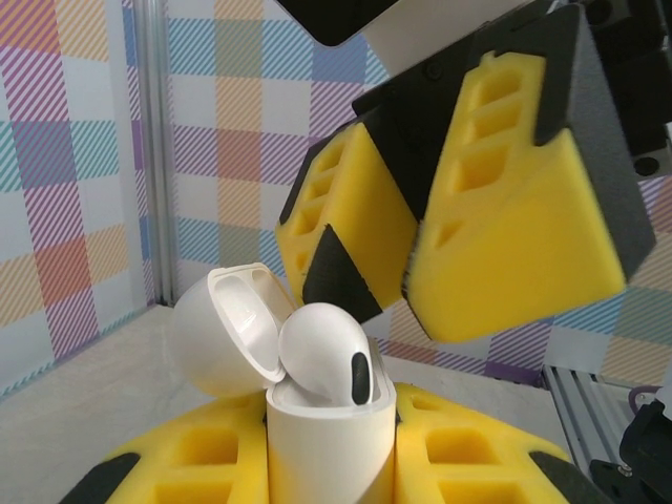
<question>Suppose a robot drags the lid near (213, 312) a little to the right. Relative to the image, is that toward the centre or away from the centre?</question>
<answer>Toward the centre</answer>
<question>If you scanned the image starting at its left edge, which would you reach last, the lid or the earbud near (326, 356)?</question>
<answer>The earbud</answer>
